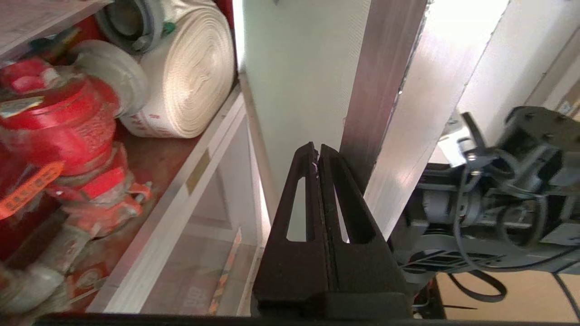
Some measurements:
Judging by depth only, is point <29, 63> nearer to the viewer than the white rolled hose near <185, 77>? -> yes
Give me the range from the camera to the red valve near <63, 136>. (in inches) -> Close to 12.2 inches.
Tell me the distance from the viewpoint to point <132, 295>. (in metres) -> About 0.402 metres.
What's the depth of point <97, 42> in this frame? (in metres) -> Depth: 0.375 metres.
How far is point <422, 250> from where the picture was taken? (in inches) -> That's 12.6 inches.
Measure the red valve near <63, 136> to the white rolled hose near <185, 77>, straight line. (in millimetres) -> Estimated: 248 millimetres.
